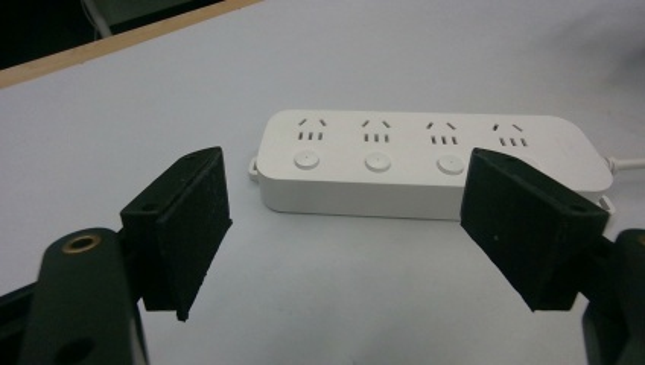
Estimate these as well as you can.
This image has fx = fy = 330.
How far is the spot at (432,82) from me, looking through this camera? From the viewpoint of this photo, the spot at (432,82) is 31.2 cm away.
Camera distance of the spot at (414,344)? From where the picture was taken, the spot at (414,344) is about 15.5 cm away.
Would you say the spot at (303,212) lies more than 30 cm from where the camera is? no
What's the camera's distance to the spot at (606,285)? The z-distance from the camera to the spot at (606,285) is 6.7 cm.
i need the depth for the spot at (513,113) The spot at (513,113) has a depth from the camera of 27.4 cm.
Estimate how far from the lens the spot at (19,234) is. The z-distance from the camera to the spot at (19,234) is 21.0 cm.
What's the distance to the spot at (502,52) from the camera position? The picture puts the spot at (502,52) at a depth of 34.7 cm.
